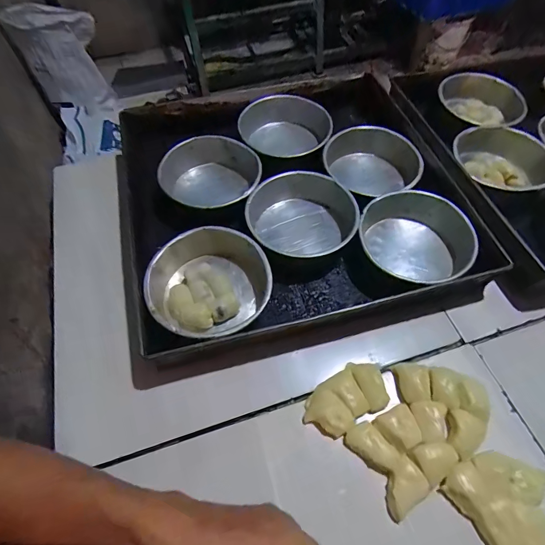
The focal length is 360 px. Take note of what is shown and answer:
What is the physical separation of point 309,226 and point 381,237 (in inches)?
4.34

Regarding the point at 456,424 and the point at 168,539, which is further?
the point at 456,424

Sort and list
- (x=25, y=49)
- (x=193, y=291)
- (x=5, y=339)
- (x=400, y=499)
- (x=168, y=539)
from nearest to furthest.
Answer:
(x=168, y=539)
(x=400, y=499)
(x=193, y=291)
(x=5, y=339)
(x=25, y=49)

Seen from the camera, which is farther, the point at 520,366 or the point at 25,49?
the point at 25,49

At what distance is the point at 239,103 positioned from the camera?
0.646 metres

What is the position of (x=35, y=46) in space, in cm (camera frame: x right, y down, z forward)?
(-97.5, -92.7, 146.2)

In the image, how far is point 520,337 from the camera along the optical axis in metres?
0.485

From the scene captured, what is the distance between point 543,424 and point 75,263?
5.728 feet

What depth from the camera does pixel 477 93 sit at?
712mm

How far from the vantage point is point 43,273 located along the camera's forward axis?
1.156 metres

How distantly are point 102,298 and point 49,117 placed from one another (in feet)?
2.838

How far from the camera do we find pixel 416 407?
1.305 feet

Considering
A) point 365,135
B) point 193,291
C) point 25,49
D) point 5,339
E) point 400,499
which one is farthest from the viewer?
point 25,49

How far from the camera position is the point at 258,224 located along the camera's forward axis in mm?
553

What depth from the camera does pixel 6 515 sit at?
0.906 ft

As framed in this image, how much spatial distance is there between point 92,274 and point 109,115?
0.764 m

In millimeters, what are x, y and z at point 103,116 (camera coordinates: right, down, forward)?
(-831, -766, 1752)

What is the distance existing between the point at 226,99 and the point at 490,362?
0.613 meters

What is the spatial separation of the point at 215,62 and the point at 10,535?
271.2 cm

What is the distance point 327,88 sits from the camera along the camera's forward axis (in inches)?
26.55

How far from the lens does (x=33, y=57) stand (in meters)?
1.520

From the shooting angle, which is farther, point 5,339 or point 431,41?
point 431,41

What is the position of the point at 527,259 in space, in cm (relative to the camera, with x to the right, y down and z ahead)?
(35.3, -1.8, 49.2)
